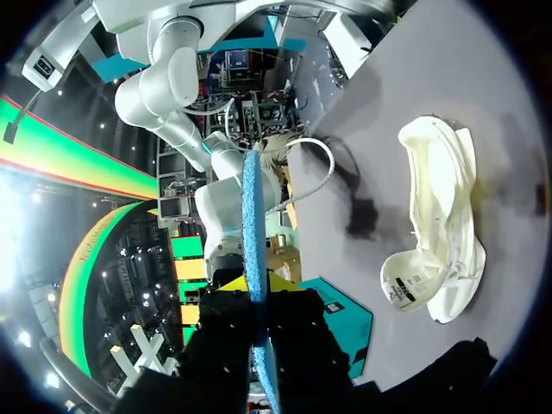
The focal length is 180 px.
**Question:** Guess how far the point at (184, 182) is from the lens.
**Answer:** Approximately 2.13 m

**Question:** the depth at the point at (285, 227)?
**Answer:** Approximately 4.13 m

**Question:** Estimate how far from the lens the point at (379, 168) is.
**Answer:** Approximately 0.33 m

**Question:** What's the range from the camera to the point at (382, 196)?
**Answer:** Approximately 0.34 m

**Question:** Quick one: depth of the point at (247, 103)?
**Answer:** Approximately 2.49 m

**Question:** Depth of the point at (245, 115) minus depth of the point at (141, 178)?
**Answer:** Approximately -2.14 m

